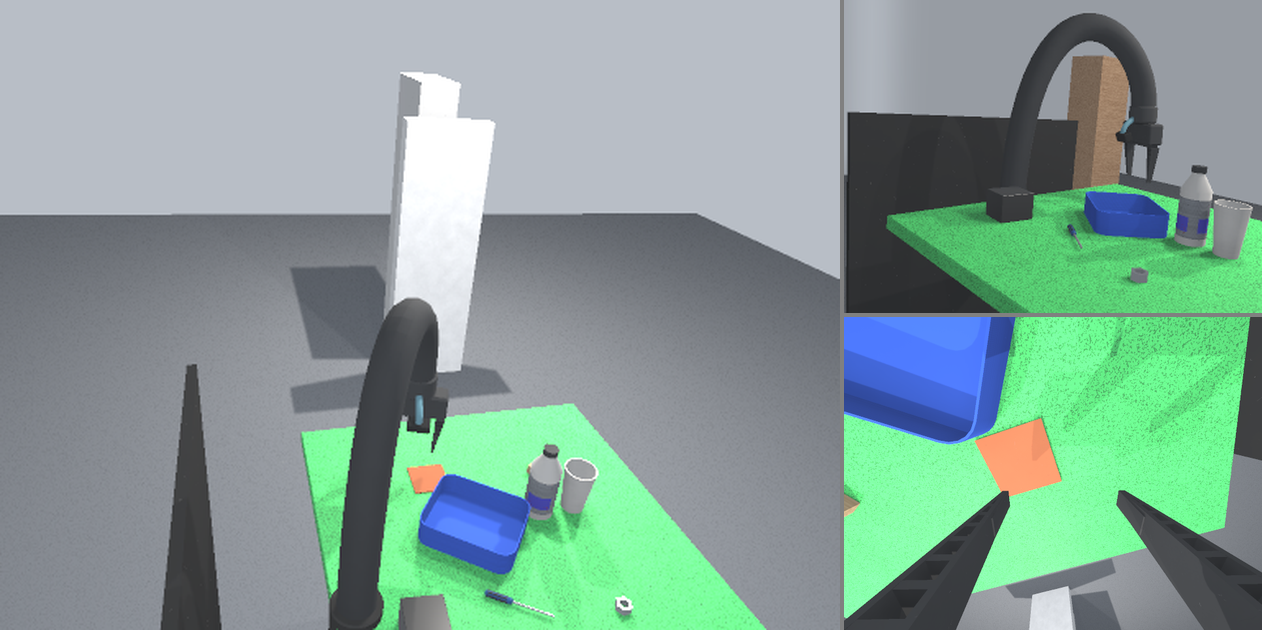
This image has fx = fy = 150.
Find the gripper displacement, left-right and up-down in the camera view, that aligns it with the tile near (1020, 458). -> left 4.6 cm and up 1.5 cm
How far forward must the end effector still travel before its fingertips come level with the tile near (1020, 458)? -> 6.9 cm
